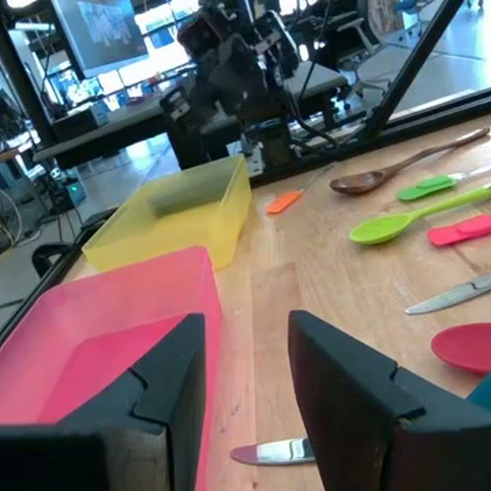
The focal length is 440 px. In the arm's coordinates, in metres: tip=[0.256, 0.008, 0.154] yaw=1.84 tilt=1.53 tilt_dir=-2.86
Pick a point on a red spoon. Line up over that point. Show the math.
Red spoon: pixel (472, 345)
Going straight down, the gripper lands: below the image
Gap right in the image: about 0.116 m
Gap up in the image: about 0.136 m
Image right, in the arm's axes = (cos(yaw), sin(yaw)) = (cos(1.84), sin(1.84)) = (-0.266, 0.964)
Image up, in the arm's axes = (-sin(yaw), cos(yaw)) = (-0.964, -0.266)
Move = gap right * image right + gap up * image up = 0.116 * (-0.266, 0.964) + 0.136 * (-0.964, -0.266) = (-0.162, 0.076) m
New position = tip + move = (0.256, 0.008) + (-0.162, 0.076) = (0.094, 0.084) m
Length of the move = sqrt((-0.162)^2 + 0.076^2) = 0.179 m
Already lined up (within 0.02 m)? 0.179 >= 0.02, so no
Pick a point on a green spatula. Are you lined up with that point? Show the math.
Green spatula: pixel (383, 227)
Going straight down, the gripper lands: below the image
Gap right in the image: about 0.137 m
Gap up in the image: about 0.334 m
Image right, in the arm's axes = (cos(yaw), sin(yaw)) = (cos(1.84), sin(1.84)) = (-0.266, 0.964)
Image up, in the arm's axes = (-sin(yaw), cos(yaw)) = (-0.964, -0.266)
Move = gap right * image right + gap up * image up = 0.137 * (-0.266, 0.964) + 0.334 * (-0.964, -0.266) = (-0.358, 0.043) m
New position = tip + move = (0.256, 0.008) + (-0.358, 0.043) = (-0.102, 0.051) m
Length of the move = sqrt((-0.358)^2 + 0.043^2) = 0.361 m
Lined up (within 0.02 m)? 0.361 >= 0.02, so no
